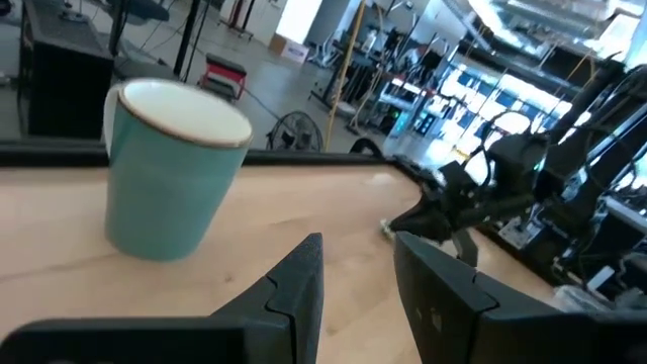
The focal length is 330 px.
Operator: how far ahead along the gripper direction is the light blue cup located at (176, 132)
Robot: 4 in.
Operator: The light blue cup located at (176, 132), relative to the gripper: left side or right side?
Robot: Left.
